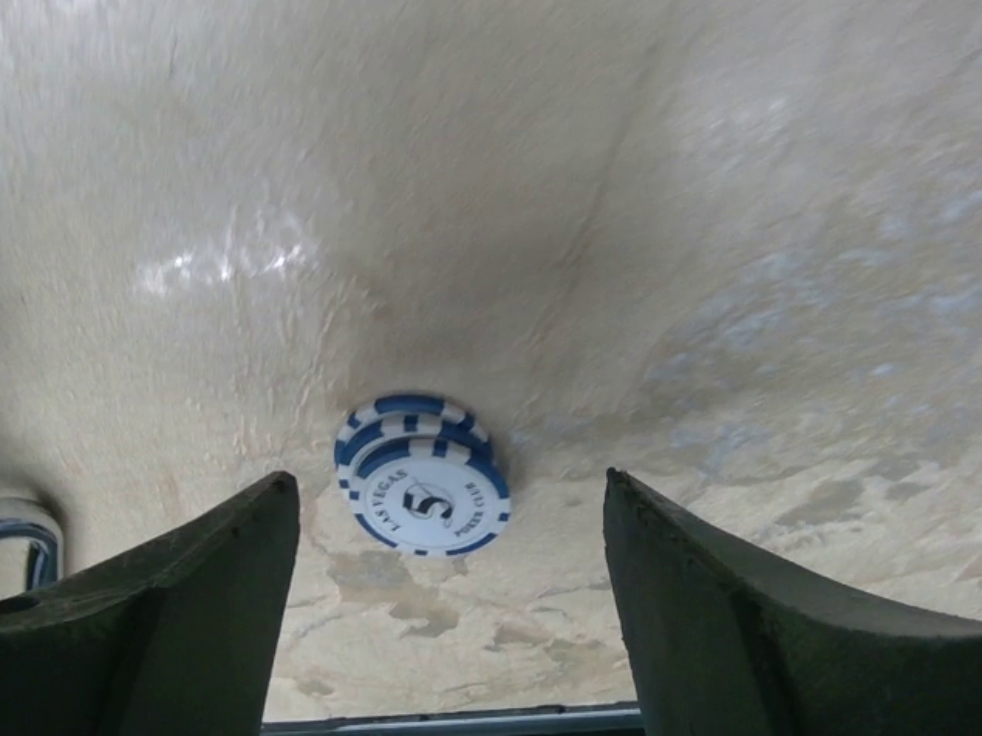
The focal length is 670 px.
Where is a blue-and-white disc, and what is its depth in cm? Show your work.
Location: (429, 503)
Edges: (348, 497), (508, 497)
Size in the image = 508 - 348 = 160 px
Real size ~ 4.0 cm
Depth = focal length * real size / size in the image = 670 * 4.0 / 160 = 16.8 cm
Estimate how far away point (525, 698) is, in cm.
24.2
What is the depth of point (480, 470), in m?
0.159
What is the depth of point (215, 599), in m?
0.094
